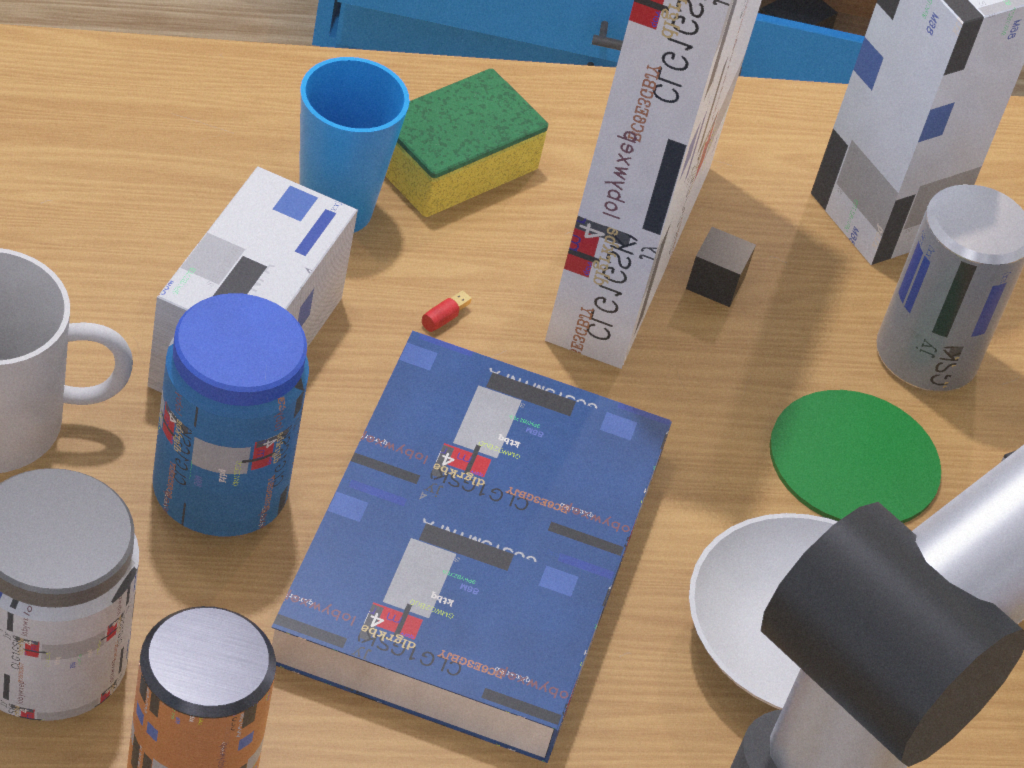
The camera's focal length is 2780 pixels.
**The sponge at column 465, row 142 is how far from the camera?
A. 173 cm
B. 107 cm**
A. 173 cm

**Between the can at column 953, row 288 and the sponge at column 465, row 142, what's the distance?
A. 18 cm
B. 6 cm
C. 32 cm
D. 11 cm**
C. 32 cm

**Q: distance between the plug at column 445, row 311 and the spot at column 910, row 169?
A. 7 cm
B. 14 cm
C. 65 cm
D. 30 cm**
D. 30 cm

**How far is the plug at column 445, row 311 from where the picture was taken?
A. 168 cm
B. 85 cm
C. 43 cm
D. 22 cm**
A. 168 cm

